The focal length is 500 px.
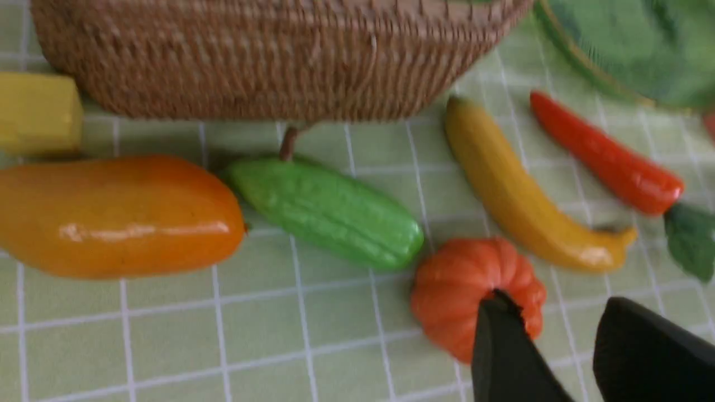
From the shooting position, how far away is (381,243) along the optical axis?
11.43 inches

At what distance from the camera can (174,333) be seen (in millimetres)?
278

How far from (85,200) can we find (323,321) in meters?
0.15

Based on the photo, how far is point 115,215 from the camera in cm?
23.4

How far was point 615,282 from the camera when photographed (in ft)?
1.28

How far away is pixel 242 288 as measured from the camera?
0.30m

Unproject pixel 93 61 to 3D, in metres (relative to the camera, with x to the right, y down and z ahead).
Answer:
(-0.133, -0.072, 0.251)

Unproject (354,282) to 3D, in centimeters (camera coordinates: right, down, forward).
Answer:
(-0.4, 4.8, 31.9)

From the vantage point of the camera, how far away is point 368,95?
31.6cm

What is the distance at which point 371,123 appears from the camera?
35.5 centimetres

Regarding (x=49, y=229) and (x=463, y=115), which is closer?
(x=49, y=229)

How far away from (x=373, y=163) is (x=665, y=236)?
260 mm

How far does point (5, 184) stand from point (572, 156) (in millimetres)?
381

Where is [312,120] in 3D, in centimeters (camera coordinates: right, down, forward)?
(-3.2, -5.8, 33.7)

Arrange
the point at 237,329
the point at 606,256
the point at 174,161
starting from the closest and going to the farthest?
the point at 174,161
the point at 237,329
the point at 606,256

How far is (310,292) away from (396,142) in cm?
12.4

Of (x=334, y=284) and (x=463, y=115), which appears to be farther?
(x=463, y=115)

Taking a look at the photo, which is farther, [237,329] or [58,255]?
[237,329]

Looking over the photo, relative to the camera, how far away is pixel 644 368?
0.10 m

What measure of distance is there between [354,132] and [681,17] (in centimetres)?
39.4

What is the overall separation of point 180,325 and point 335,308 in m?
0.09

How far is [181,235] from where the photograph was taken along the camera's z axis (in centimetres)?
24.6

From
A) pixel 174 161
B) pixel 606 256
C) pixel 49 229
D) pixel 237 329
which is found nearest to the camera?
pixel 49 229
